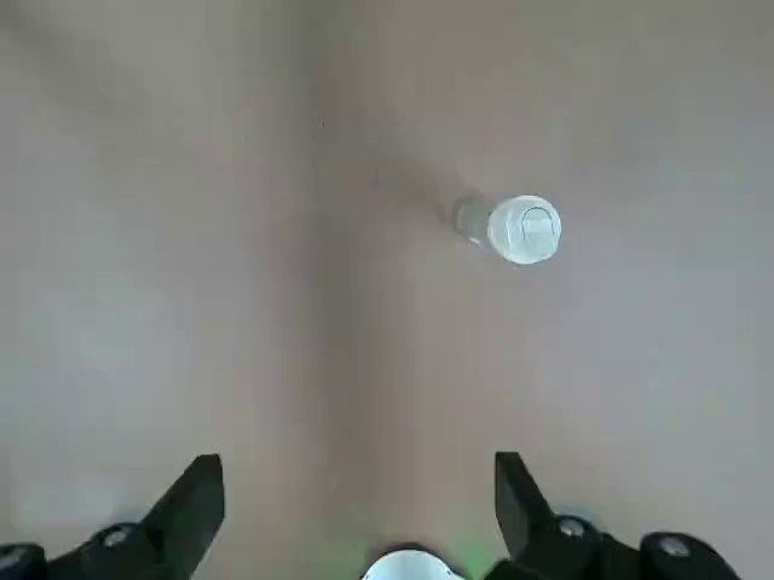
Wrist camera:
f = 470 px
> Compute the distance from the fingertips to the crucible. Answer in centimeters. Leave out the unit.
no crucible in this image
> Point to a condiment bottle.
(x=515, y=226)
